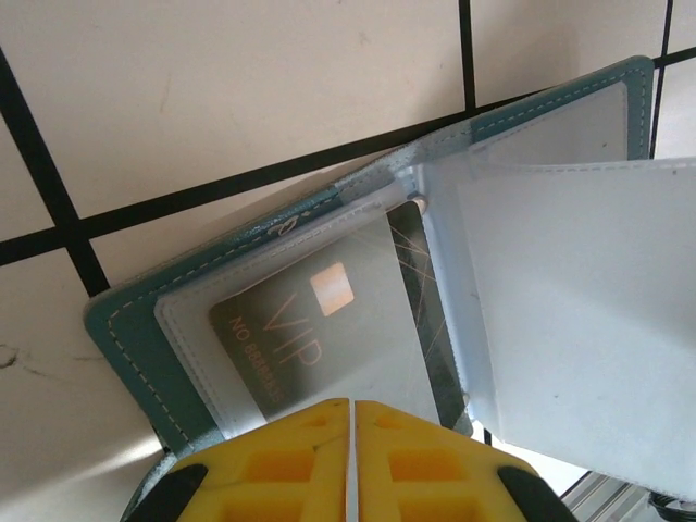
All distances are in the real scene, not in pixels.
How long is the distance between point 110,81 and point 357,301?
6.6 cm

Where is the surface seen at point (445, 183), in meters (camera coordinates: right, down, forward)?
(0.024, -0.019, 0.102)

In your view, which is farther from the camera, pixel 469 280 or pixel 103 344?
pixel 469 280

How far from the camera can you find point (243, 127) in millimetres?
88

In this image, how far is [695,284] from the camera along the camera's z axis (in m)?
0.08

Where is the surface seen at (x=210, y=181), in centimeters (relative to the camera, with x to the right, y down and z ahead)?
(-2.8, -1.7, 8.7)

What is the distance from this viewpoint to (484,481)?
59mm

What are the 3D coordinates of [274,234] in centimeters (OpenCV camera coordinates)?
(-1.5, -0.6, 9.2)

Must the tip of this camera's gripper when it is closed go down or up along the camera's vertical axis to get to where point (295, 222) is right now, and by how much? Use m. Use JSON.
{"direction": "up", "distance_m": 0.043}

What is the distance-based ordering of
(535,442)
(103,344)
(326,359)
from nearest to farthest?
(103,344) → (326,359) → (535,442)

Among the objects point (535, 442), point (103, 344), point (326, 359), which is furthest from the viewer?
point (535, 442)

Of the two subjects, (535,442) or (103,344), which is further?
(535,442)

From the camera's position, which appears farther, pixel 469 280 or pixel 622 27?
pixel 622 27

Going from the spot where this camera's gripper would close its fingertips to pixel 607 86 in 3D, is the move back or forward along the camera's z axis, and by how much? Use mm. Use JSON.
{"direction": "forward", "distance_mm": 24}

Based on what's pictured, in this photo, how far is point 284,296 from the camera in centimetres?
9.2

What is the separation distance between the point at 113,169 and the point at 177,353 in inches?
1.47

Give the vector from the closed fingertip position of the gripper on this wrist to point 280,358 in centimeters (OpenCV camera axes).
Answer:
(-1.6, -1.3, 0.2)

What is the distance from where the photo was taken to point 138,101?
77 millimetres

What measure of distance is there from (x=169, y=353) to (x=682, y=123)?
8.45 inches

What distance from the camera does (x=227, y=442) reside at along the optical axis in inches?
2.79

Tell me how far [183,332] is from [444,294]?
67mm

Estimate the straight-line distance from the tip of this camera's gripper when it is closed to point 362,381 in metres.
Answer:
0.02

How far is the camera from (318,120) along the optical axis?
0.10 metres

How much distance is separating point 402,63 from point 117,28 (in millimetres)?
61

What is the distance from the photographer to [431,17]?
10.3 centimetres

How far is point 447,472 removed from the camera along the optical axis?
0.07 metres

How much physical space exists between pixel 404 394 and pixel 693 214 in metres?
0.08
